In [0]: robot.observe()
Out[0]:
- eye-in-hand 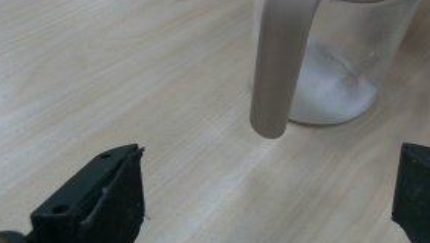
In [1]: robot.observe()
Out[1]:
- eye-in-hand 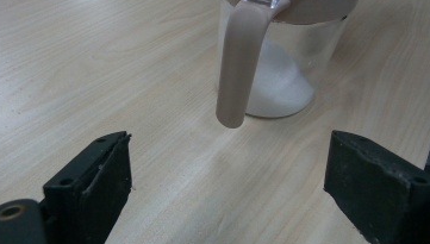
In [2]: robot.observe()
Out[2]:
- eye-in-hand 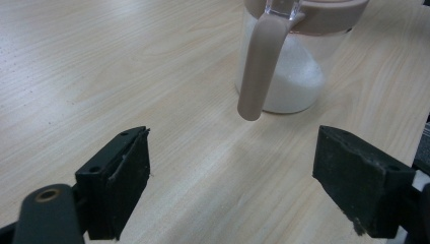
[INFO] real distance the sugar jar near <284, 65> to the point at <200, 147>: 87 millimetres
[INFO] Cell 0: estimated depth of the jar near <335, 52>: 151 millimetres
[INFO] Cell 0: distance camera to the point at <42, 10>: 275 millimetres
